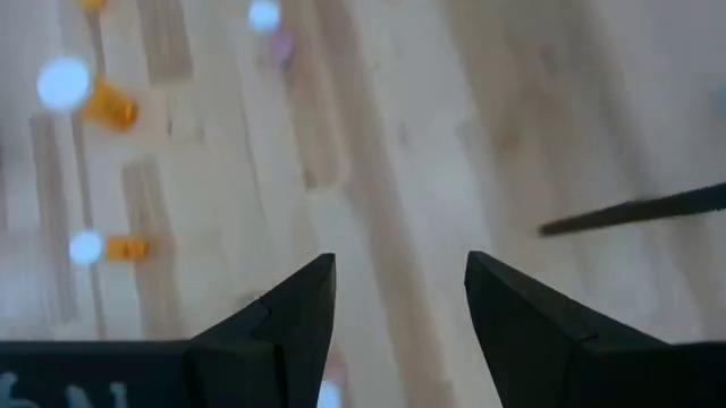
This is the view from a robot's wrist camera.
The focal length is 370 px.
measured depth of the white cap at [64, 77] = 30.5 centimetres.
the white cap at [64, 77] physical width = 4.6 centimetres.
